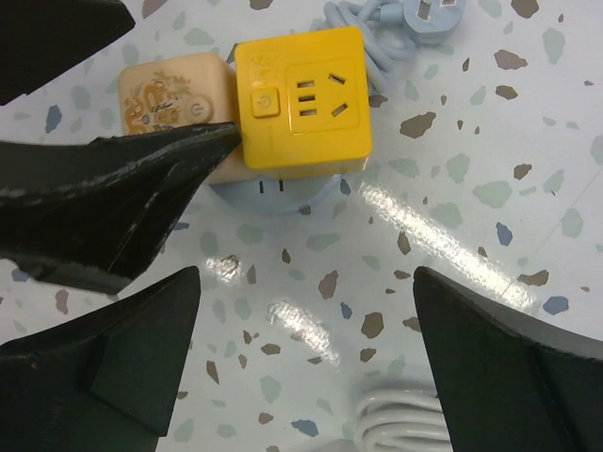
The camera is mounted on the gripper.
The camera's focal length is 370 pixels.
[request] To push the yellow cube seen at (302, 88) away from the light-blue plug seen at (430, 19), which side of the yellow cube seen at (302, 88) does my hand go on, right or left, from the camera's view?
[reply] right
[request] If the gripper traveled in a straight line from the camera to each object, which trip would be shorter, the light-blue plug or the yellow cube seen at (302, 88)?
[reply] the yellow cube
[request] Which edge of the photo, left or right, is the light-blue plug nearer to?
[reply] right
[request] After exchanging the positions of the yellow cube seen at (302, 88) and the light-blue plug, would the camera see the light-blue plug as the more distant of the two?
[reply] no
